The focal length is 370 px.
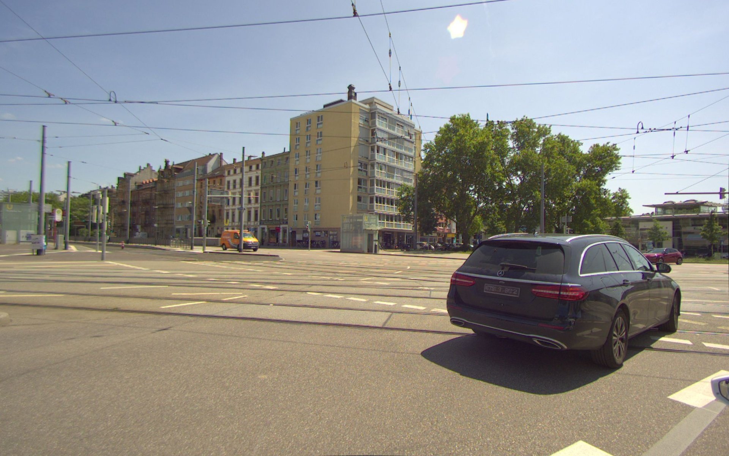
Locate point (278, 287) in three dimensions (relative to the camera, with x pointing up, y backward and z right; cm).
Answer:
(-142, -980, -233)

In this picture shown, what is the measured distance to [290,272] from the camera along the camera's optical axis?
45.0ft

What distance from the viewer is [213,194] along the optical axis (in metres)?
38.9

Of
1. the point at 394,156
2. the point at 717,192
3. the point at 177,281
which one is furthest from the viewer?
the point at 394,156

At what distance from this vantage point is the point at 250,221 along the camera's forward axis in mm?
76385

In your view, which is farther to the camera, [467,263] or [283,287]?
[283,287]

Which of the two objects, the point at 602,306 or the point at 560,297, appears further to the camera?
the point at 602,306

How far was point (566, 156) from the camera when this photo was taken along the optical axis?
61.6 metres

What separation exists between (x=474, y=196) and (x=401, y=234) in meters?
15.6

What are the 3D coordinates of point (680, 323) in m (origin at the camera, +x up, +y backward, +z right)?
(-1.54, -6.46, 5.41)

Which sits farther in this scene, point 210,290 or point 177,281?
point 177,281

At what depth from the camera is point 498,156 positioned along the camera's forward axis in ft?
186

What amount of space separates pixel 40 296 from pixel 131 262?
10.3 m

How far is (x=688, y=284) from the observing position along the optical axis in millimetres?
13109

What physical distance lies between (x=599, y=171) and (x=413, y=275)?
191 feet

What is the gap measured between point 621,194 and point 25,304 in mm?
66555

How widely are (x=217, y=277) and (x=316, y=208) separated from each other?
52.5 m

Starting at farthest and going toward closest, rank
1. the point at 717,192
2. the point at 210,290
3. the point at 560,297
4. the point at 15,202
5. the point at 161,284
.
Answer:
the point at 15,202 → the point at 717,192 → the point at 161,284 → the point at 210,290 → the point at 560,297

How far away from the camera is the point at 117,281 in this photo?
10040mm

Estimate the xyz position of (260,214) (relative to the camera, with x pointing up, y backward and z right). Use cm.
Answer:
(305, -7475, -2130)

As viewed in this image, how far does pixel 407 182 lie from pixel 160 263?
56.2 meters

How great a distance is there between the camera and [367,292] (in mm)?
9349

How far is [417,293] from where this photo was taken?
367 inches
